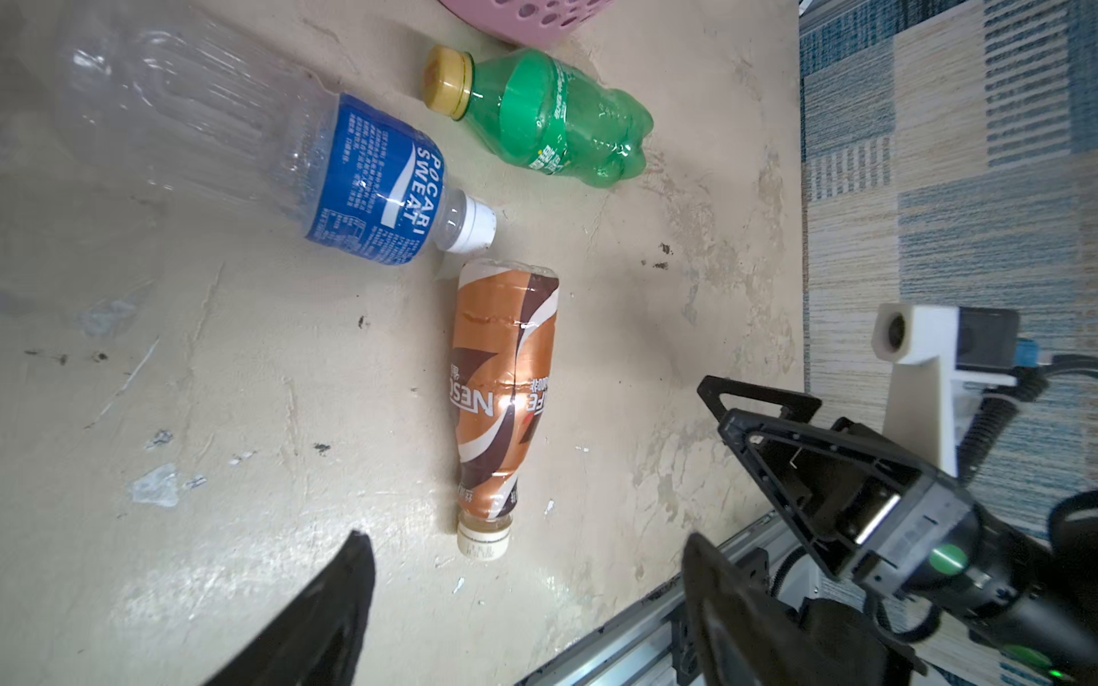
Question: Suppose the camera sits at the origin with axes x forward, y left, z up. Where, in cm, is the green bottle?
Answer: (22.3, -1.6, 11.3)

